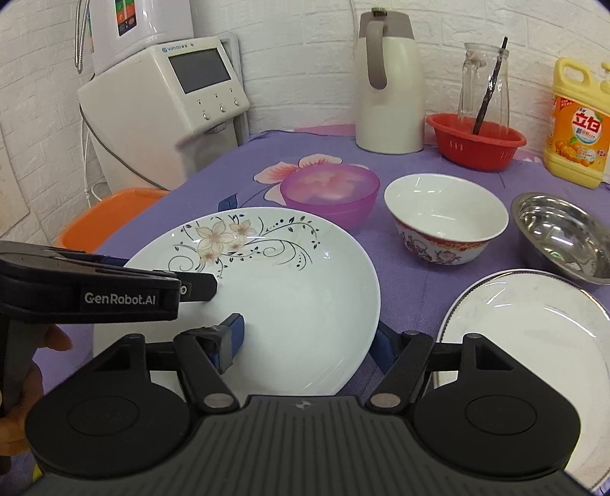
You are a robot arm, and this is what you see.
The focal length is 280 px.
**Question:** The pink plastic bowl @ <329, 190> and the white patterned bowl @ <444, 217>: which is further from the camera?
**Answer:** I think the pink plastic bowl.

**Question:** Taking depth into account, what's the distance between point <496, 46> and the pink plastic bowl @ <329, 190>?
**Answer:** I get 48.7 centimeters.

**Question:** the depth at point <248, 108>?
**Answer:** Around 64.0 centimeters.

